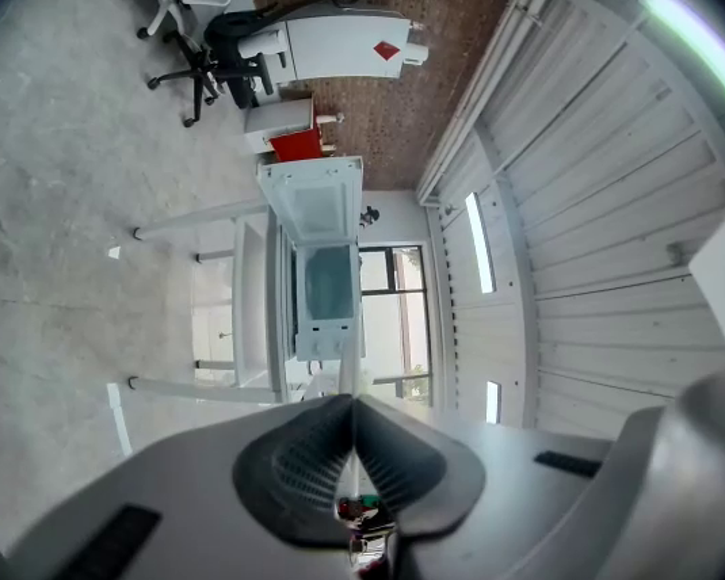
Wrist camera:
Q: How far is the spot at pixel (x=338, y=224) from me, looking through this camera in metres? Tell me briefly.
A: Maybe 0.61 meters.
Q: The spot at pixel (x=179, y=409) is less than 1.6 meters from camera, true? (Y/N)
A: Y.
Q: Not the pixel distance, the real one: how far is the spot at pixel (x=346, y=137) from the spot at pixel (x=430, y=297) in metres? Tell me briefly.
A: Looks like 2.94 meters.
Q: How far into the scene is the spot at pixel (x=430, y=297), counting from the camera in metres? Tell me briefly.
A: About 3.67 meters from the camera.
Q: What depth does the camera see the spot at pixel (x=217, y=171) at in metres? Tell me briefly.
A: Looks like 1.24 meters.
